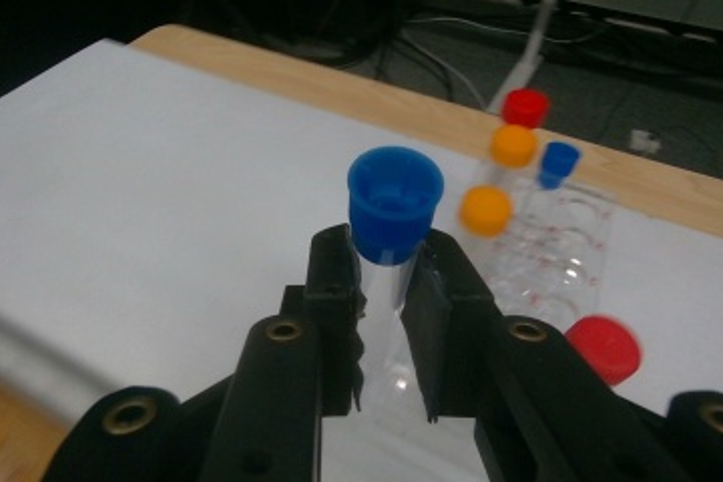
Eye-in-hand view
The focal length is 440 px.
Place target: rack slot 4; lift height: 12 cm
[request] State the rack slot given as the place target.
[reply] slot 4
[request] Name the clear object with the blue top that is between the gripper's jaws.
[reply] a blue-capped tube
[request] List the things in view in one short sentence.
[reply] There are tubes with blue, orange and red caps, a clear plastic rack, a black gripper, a white surface on a wooden table, and some cables.
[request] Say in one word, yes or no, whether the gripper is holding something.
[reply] Yes
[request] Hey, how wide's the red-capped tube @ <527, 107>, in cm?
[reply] 2.0 cm
